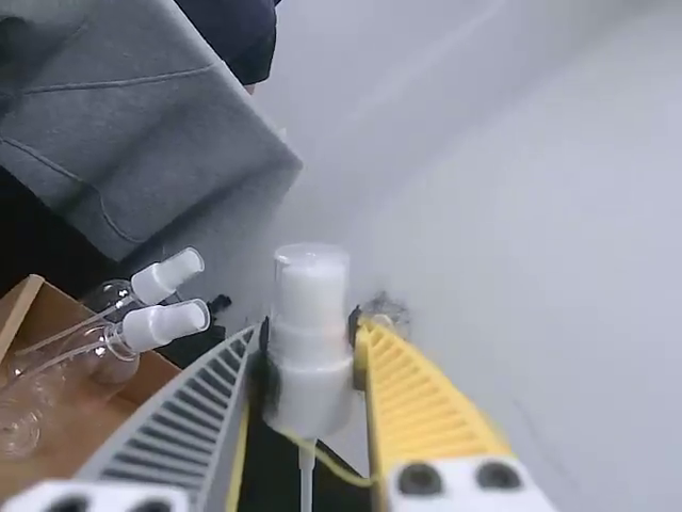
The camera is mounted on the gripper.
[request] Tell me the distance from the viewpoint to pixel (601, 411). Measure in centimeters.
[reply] 78.5 cm
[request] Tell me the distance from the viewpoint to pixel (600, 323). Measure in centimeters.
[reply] 85.8 cm
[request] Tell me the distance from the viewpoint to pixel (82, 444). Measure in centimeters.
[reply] 34.2 cm
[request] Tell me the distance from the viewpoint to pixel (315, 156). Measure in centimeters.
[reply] 163.7 cm
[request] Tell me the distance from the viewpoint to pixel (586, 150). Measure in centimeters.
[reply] 104.7 cm
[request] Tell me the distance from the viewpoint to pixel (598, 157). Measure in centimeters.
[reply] 102.0 cm
